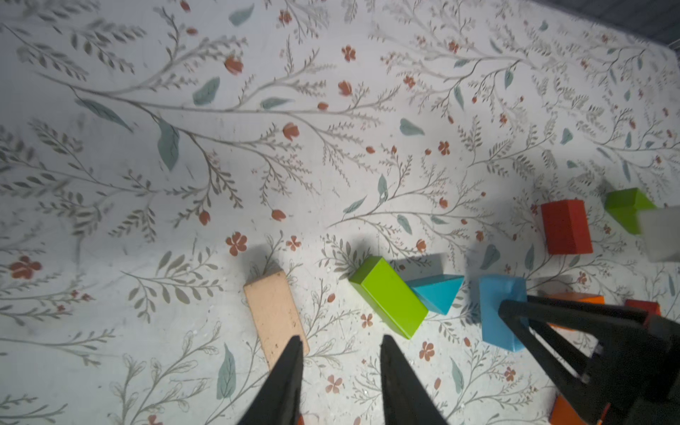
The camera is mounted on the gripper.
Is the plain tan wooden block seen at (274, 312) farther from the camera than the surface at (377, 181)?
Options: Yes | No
No
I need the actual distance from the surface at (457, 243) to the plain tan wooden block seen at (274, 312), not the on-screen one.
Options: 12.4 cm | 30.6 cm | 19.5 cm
19.5 cm
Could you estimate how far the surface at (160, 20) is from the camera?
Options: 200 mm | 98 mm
200 mm
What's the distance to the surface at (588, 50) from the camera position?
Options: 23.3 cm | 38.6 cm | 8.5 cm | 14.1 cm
38.6 cm
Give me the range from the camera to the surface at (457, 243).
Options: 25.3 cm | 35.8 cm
25.3 cm
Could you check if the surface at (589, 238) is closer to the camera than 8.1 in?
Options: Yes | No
No
